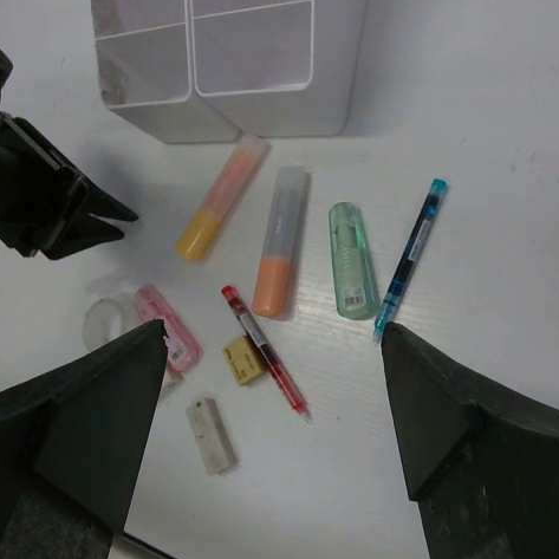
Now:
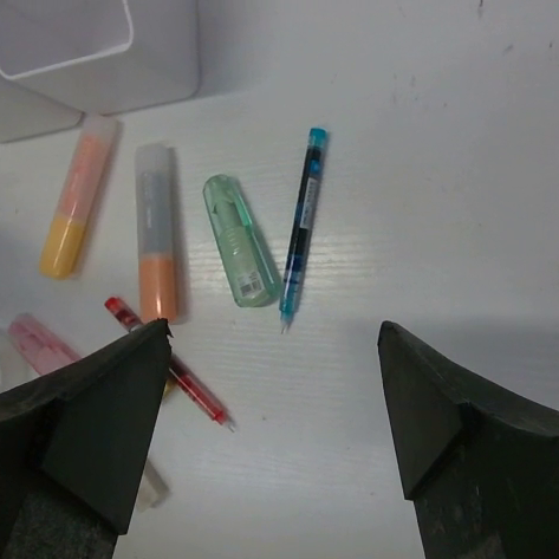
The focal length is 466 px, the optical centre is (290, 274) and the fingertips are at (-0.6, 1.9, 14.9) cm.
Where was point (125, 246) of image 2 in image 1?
[252, 245]
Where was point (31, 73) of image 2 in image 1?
[220, 94]
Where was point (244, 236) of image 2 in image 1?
[356, 257]
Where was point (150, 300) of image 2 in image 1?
[263, 294]
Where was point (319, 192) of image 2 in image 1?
[430, 233]
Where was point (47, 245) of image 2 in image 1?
[186, 231]
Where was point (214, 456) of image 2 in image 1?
[286, 441]
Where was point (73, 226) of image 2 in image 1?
[212, 220]
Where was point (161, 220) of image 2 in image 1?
[287, 229]
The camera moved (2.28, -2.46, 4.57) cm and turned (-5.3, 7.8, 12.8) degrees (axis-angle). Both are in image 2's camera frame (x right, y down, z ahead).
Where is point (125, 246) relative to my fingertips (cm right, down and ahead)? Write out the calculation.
Same point in image 1: (252, 245)
Lens distortion: small
Without the rotation = (252, 245) rotated by (5.3, -7.8, -12.8) degrees = (176, 217)
Parallax in x = 176 − 125 = 51 px
Pixels from centre = 176 − 290 = -114 px
Depth = (focal length × move right − pixels from centre × move ahead) ÷ parallax = (466 × 2.28 − (-114) × 4.57) ÷ 51 = (1062.48 − (-520.98)) ÷ 51 = 1583.46 ÷ 51 = 31.0 cm
Right of the camera = (x − centre x) × depth ÷ focal length = (125 − 290) × 31.0 ÷ 466 = -11.0 cm
Down from the camera = (y − centre y) × depth ÷ focal length = (246 − 274) × 31.0 ÷ 466 = -1.9 cm
Offset = (right, down, depth) − fingertips = (-11.0, -1.9, 31.0) − (-0.6, 1.9, 14.9) = (-10.4, -3.8, 16.1) cm
Between the fingers? no
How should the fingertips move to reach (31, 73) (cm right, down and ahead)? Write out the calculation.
Same point in image 1: (220, 94)
Lens distortion: small
Without the rotation = (220, 94) rotated by (5.3, -7.8, -12.8) degrees = (103, 64)
Parallax in x = 103 − 31 = 72 px
Pixels from centre = 103 − 290 = -187 px
Depth = (focal length × move right − pixels from centre × move ahead) ÷ parallax = (466 × 2.28 − (-187) × 4.57) ÷ 72 = (1062.48 − (-854.59)) ÷ 72 = 1917.07 ÷ 72 = 26.6 cm
Right of the camera ≈ -15.0 cm
Down from the camera ≈ -11.7 cm
Offset = (right, down, depth) − fingertips = (-15.0, -11.7, 26.6) − (-0.6, 1.9, 14.9) = (-14.4, -13.6, 11.7) cm
Between the fingers? no
